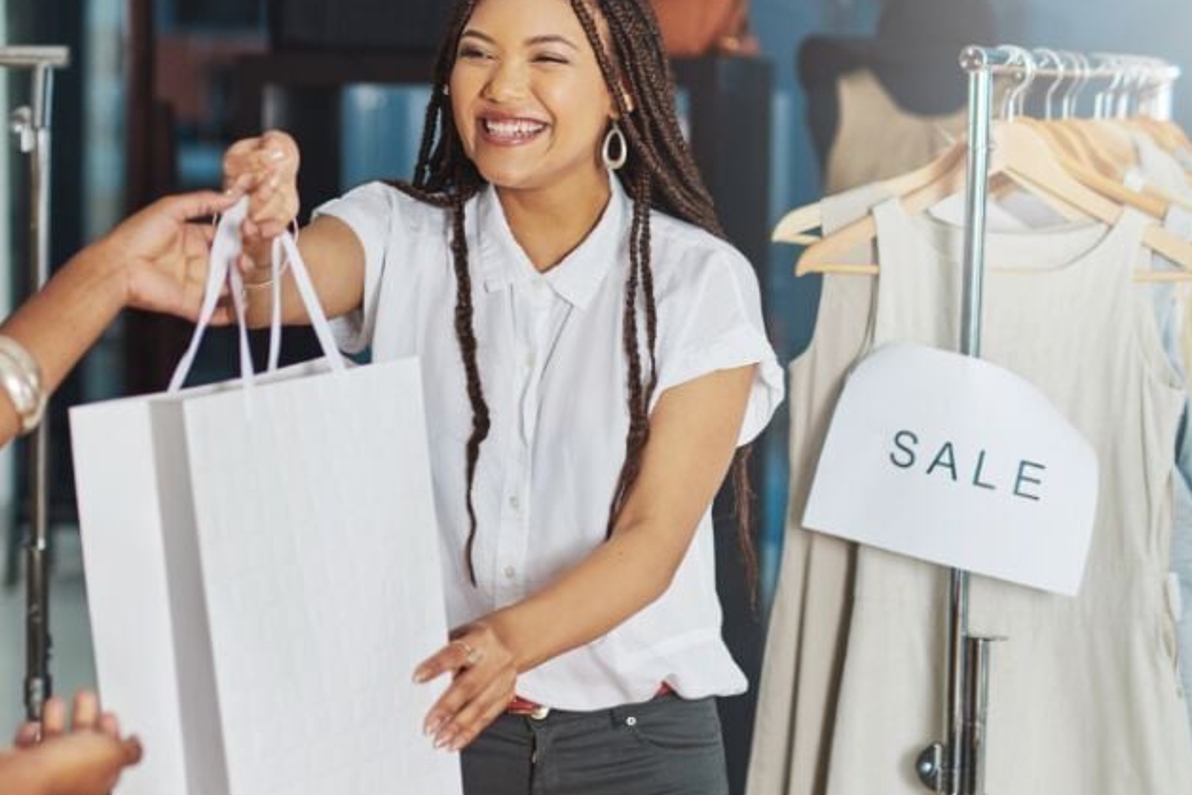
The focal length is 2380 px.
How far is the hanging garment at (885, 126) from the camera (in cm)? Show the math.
Opposite edges: (832, 136), (965, 136)
Physical size: about 21.7 cm
Size in the image = 965 - 832 = 133 px
Distance = focal length * physical size / size in the image = 2380 * 21.7 / 133 = 388.3 cm
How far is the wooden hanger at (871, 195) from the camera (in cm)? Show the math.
Opposite edges: (772, 240), (962, 158)
Physical size: about 26.5 cm
Size in the image = sqrt((962 - 772)^2 + (240 - 158)^2) = 207 px
Distance = focal length * physical size / size in the image = 2380 * 26.5 / 207 = 304.7 cm
